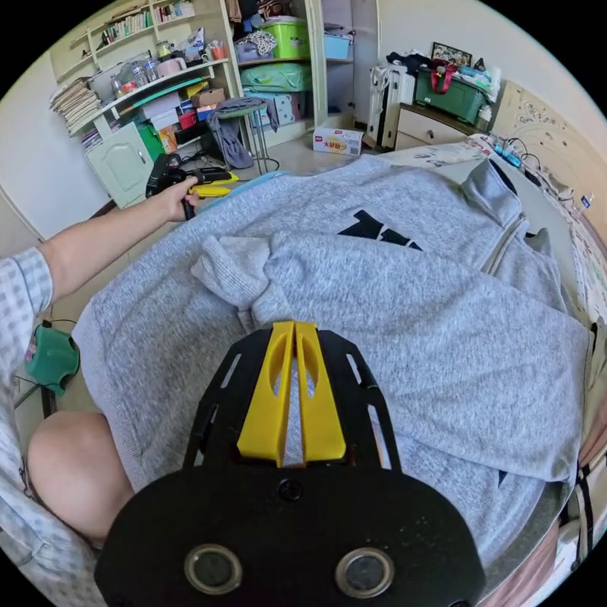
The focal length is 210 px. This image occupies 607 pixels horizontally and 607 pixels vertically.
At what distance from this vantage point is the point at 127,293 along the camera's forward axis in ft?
1.053

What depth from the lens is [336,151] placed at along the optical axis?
7.133 feet

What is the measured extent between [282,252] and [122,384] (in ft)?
1.026

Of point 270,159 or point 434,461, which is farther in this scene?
point 270,159

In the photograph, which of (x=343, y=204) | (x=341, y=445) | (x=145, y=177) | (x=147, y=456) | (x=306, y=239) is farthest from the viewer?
(x=145, y=177)

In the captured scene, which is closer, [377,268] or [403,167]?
[377,268]

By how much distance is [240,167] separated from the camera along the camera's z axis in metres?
2.052

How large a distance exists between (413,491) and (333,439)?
30 millimetres

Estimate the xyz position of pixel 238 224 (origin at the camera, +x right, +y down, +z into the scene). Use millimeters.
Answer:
(-135, -171, 421)

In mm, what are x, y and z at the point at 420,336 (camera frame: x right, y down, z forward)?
(162, 41, 261)

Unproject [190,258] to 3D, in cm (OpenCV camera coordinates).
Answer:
(-21.4, -9.0, 36.5)

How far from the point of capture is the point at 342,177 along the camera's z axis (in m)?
0.532

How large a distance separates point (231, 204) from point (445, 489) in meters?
0.630

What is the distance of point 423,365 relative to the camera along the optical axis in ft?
0.793

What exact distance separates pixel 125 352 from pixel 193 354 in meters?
0.129

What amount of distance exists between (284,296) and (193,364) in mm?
153

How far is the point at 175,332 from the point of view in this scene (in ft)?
0.899

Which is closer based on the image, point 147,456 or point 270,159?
point 147,456

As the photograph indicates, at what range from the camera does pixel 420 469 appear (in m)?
0.179

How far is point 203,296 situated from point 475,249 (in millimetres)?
539

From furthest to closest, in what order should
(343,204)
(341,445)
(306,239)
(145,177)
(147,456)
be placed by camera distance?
(145,177) > (343,204) > (306,239) > (147,456) > (341,445)

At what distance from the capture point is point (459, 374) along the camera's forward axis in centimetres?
23.2

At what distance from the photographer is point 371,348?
0.256 meters
